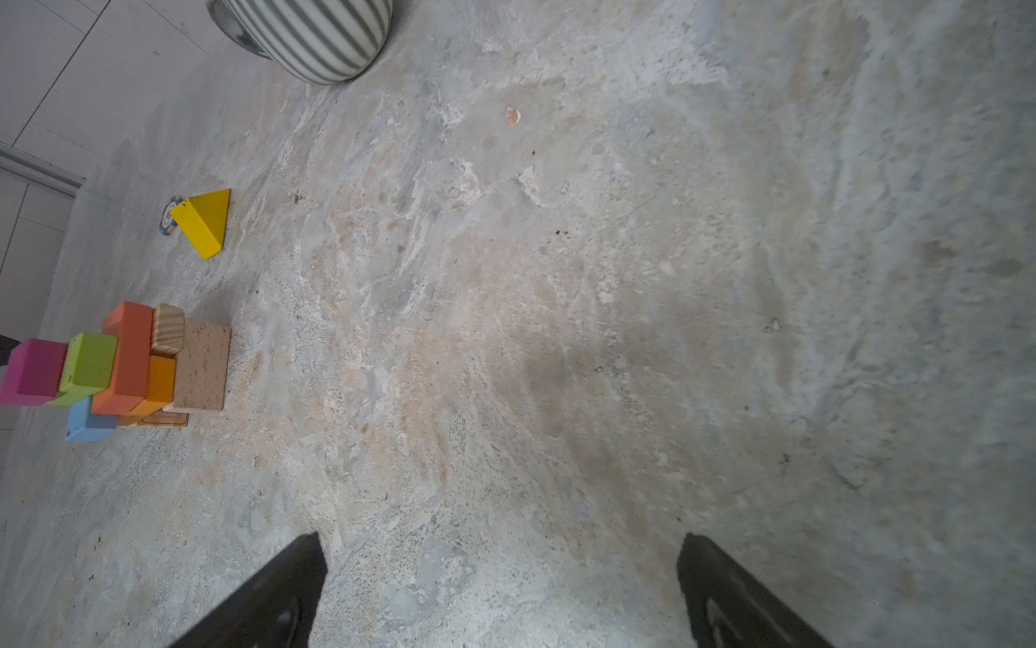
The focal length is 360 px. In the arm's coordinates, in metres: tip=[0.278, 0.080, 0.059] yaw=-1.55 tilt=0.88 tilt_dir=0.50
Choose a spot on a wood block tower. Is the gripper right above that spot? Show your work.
Wood block tower: pixel (123, 370)
Spot straight below the gripper: (558, 528)
Offset right in the image ~ -0.249 m
Offset up in the image ~ 0.073 m
Image right, in the arm's axes = (cos(yaw), sin(yaw)) = (cos(-1.55), sin(-1.55)) = (0.021, -1.000)
Image up, in the arm's axes = (-sin(yaw), cos(yaw)) = (1.000, 0.021)
Move = offset right * image right + offset up * image up = -0.249 * (0.021, -1.000) + 0.073 * (1.000, 0.021) = (0.068, 0.251) m
Goal = tip + move = (0.278, 0.080) + (0.068, 0.251) = (0.346, 0.331) m
Distance to move = sqrt(0.068**2 + 0.251**2) = 0.260 m
Lined up (within 0.02 m)? 0.260 >= 0.02, so no
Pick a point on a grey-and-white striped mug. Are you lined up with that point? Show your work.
Grey-and-white striped mug: pixel (305, 34)
Spot straight below the gripper: (558, 528)
Offset right in the image ~ -0.125 m
Offset up in the image ~ 0.252 m
Image right, in the arm's axes = (cos(yaw), sin(yaw)) = (cos(-1.55), sin(-1.55)) = (0.021, -1.000)
Image up, in the arm's axes = (-sin(yaw), cos(yaw)) = (1.000, 0.021)
Move = offset right * image right + offset up * image up = -0.125 * (0.021, -1.000) + 0.252 * (1.000, 0.021) = (0.249, 0.130) m
Goal = tip + move = (0.278, 0.080) + (0.249, 0.130) = (0.527, 0.210) m
Distance to move = sqrt(0.249**2 + 0.130**2) = 0.281 m
Lined up (within 0.02 m)? 0.281 >= 0.02, so no
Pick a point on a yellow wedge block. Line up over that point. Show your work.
Yellow wedge block: pixel (203, 222)
Spot straight below the gripper: (558, 528)
Offset right in the image ~ -0.287 m
Offset up in the image ~ 0.202 m
Image right, in the arm's axes = (cos(yaw), sin(yaw)) = (cos(-1.55), sin(-1.55)) = (0.021, -1.000)
Image up, in the arm's axes = (-sin(yaw), cos(yaw)) = (1.000, 0.021)
Move = offset right * image right + offset up * image up = -0.287 * (0.021, -1.000) + 0.202 * (1.000, 0.021) = (0.196, 0.291) m
Goal = tip + move = (0.278, 0.080) + (0.196, 0.291) = (0.474, 0.371) m
Distance to move = sqrt(0.196**2 + 0.291**2) = 0.351 m
Already lined up (within 0.02 m)? 0.351 >= 0.02, so no
